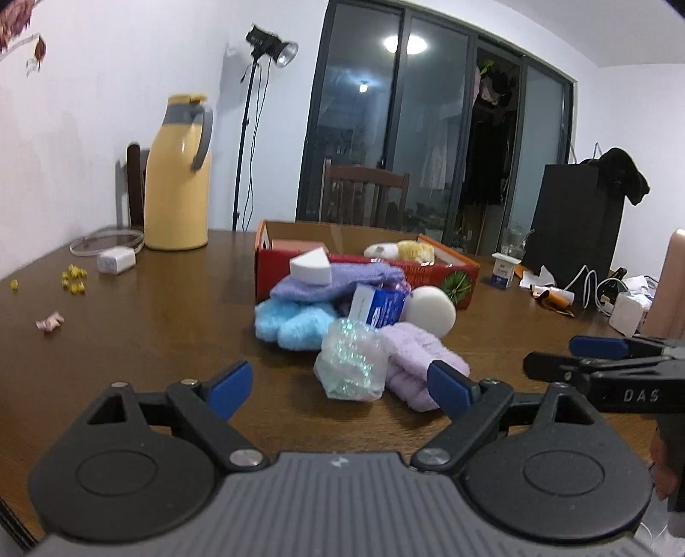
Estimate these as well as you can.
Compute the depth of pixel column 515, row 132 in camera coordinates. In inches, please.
84.4 in.
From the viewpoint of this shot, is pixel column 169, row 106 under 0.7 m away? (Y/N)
Y
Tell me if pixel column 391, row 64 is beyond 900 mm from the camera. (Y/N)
Y
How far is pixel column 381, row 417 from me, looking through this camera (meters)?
0.234 m, roughly.
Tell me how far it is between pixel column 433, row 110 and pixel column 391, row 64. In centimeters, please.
Around 46.6 cm, point to point.
